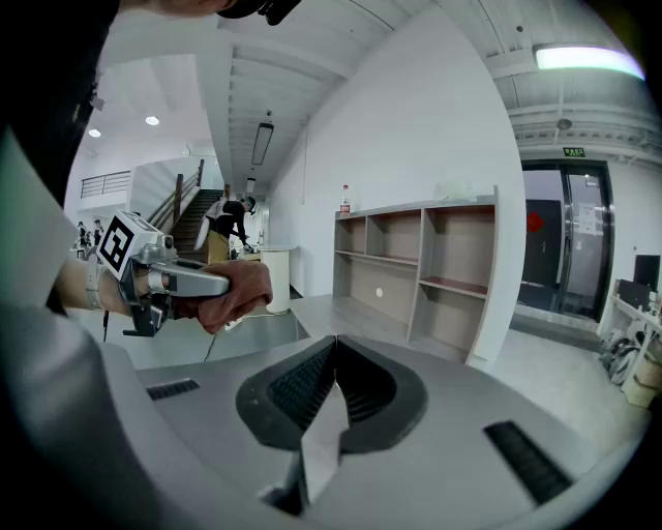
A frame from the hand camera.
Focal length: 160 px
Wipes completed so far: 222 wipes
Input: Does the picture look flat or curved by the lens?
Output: It looks curved, with a wide fisheye distortion and dark corners.
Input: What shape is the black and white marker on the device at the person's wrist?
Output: The marker is square.
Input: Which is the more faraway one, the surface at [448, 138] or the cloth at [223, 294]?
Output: The surface at [448, 138].
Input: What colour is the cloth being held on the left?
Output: Reddish brown
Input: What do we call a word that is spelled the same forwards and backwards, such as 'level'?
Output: It is called a palindrome.
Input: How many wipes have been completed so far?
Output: So far, 222 wipes have been completed.
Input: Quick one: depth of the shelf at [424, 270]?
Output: 22.9 inches.
